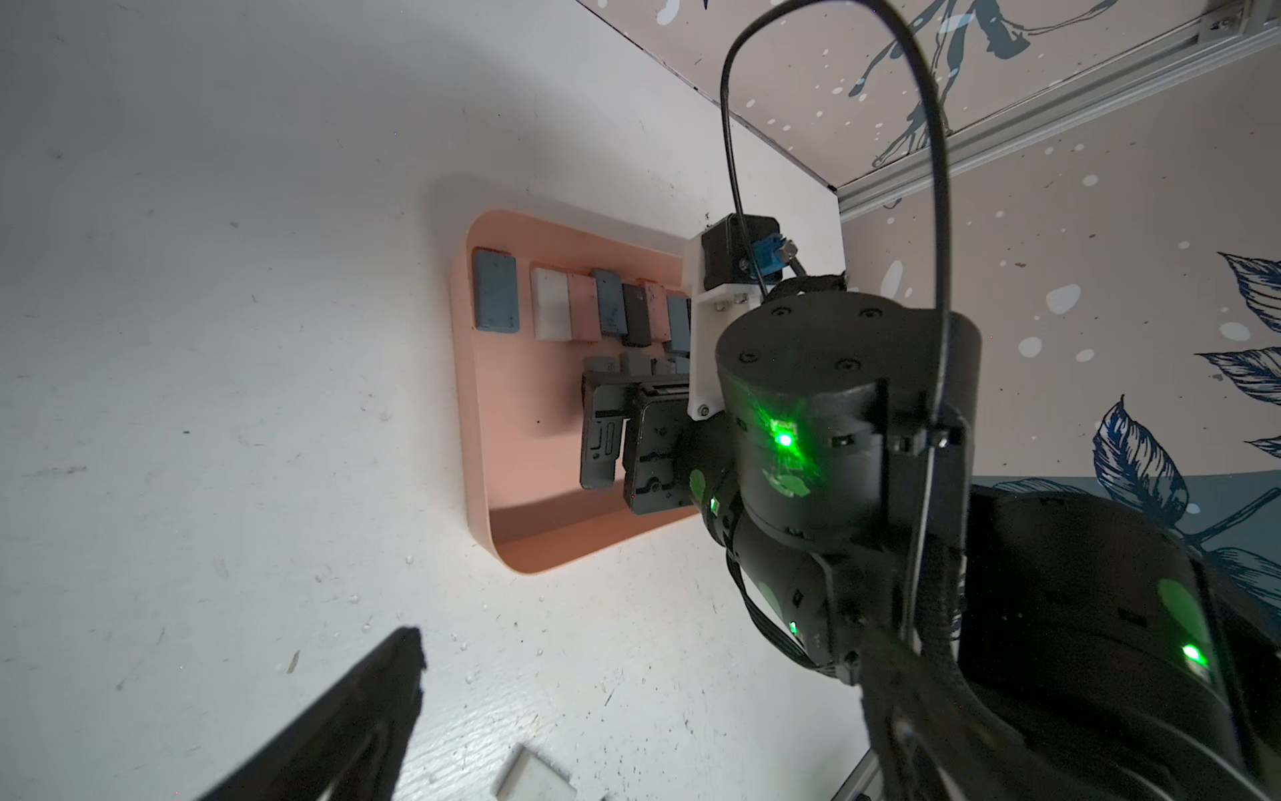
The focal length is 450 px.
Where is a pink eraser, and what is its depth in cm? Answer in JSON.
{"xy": [656, 296], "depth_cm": 36.9}
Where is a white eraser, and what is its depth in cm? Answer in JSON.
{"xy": [549, 282], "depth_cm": 29.9}
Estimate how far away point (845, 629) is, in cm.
14.6
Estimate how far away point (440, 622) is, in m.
0.238
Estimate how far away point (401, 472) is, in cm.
23.4
